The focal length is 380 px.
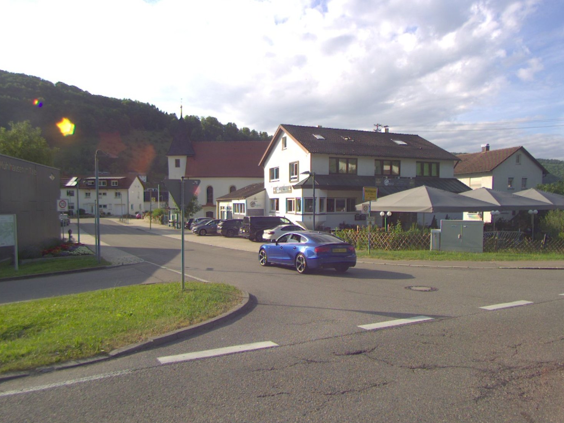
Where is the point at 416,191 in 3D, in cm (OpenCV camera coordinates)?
(803, -114, 2338)

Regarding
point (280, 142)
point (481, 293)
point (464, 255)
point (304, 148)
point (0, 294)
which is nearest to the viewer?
point (481, 293)

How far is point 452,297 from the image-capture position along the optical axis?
314 inches

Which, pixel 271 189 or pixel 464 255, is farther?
pixel 271 189

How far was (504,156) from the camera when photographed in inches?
1772

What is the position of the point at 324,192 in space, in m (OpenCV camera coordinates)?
(3.44, -1.48, 31.52)

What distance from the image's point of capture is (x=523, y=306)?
713cm

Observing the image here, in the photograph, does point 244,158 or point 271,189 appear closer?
point 271,189

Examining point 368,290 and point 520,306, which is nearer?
point 520,306

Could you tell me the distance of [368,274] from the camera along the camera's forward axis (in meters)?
11.5

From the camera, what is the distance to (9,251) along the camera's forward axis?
1799 cm

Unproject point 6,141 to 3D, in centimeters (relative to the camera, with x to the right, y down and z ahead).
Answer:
(-3840, -940, 5000)

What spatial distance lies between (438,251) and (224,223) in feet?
70.4

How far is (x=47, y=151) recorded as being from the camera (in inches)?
2097

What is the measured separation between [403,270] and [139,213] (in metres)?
70.3

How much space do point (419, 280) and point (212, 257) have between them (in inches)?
382

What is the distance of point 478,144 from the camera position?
49.7m

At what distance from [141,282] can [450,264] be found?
11179 mm

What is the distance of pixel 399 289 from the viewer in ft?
29.3

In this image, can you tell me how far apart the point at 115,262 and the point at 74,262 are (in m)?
1.66

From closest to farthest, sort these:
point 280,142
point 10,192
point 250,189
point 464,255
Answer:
point 464,255 → point 10,192 → point 280,142 → point 250,189

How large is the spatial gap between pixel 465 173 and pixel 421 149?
1271cm

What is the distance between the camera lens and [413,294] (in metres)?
8.27
